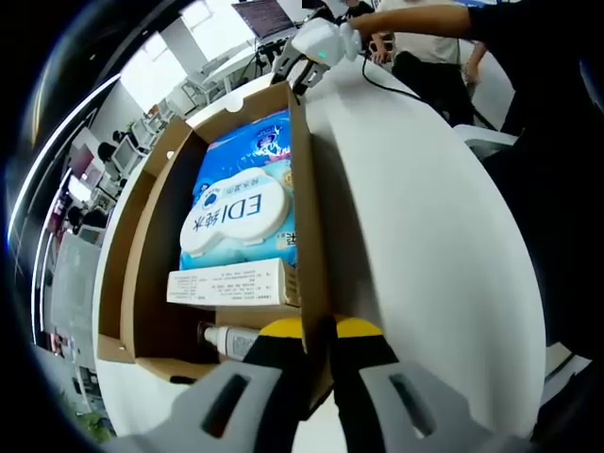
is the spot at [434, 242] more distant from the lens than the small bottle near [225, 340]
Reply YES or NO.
YES
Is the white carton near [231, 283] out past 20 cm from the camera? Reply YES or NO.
NO
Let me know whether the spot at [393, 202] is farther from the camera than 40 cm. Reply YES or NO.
NO
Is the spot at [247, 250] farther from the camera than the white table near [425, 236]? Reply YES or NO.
NO
